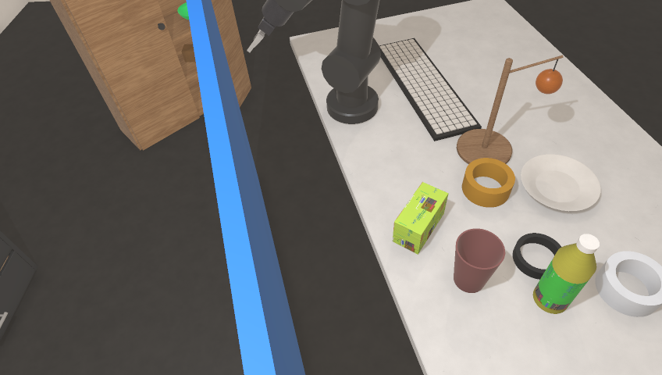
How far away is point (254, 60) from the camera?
253.8 cm

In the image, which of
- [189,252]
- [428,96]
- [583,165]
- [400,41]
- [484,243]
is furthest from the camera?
[189,252]

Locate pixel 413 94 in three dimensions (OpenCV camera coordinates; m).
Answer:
(0.227, -0.257, 1.266)

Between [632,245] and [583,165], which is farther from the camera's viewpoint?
[583,165]

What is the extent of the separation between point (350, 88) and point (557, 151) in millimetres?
530

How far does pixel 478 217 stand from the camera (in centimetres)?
101.1

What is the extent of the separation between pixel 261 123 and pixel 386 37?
2.960 feet

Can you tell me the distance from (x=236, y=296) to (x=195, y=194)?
1.676m

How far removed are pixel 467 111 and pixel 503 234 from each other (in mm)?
379

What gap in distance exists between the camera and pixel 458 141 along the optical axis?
1.144 metres

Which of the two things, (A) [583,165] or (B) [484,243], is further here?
(A) [583,165]

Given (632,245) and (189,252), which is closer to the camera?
(632,245)

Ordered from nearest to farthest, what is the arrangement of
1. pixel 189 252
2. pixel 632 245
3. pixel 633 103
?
pixel 632 245 → pixel 189 252 → pixel 633 103

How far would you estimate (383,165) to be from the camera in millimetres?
1126

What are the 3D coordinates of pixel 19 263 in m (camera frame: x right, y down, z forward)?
(-1.112, 0.271, 1.636)

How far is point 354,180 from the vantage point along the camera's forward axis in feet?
3.608

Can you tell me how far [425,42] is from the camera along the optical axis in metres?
1.451

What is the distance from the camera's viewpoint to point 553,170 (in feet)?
3.545

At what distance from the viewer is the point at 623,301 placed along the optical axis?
83.3 cm

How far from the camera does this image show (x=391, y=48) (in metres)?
1.412

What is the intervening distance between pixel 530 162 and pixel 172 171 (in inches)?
59.40

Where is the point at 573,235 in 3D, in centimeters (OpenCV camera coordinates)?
(51.2, 10.1, 96.9)

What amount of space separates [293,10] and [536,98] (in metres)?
0.693
